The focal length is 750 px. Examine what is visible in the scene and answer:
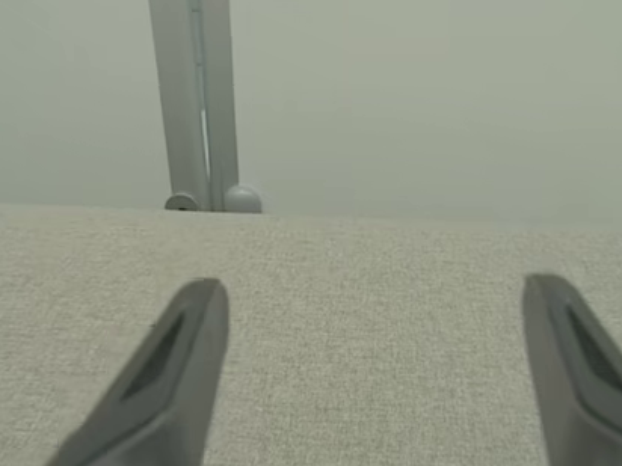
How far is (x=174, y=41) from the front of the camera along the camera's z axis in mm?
730

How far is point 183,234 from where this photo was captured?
17.49 inches

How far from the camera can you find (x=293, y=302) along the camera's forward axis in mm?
371

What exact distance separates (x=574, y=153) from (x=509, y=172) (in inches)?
2.66

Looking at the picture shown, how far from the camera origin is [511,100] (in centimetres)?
73.2

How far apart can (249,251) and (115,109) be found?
1.312 ft

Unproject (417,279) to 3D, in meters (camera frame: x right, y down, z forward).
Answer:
(0.057, 0.026, 0.397)

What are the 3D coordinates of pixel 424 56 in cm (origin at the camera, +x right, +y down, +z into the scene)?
(11.1, -17.1, 72.2)

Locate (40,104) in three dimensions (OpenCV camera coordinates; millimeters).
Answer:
(-274, -129, 769)

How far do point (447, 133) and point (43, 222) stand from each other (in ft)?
1.420

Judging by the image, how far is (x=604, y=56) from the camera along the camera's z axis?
2.303 feet

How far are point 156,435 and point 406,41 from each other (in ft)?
2.224

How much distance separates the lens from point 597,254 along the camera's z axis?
431 mm

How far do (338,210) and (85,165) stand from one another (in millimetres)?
272

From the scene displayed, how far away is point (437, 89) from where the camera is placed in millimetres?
735

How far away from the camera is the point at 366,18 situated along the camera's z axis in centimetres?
71.2

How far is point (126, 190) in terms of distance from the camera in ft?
2.646
